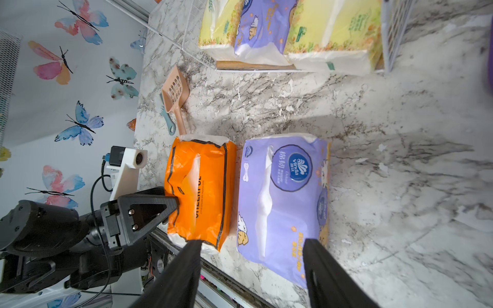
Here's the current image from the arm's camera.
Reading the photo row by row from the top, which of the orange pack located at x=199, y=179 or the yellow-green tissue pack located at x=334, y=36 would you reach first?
The yellow-green tissue pack
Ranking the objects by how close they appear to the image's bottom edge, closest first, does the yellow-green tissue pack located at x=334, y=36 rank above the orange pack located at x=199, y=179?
No
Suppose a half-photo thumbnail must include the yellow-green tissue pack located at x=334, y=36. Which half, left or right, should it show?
Right
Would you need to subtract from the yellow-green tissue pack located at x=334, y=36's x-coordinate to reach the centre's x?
Yes
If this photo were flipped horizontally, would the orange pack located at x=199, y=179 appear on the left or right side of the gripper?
Right
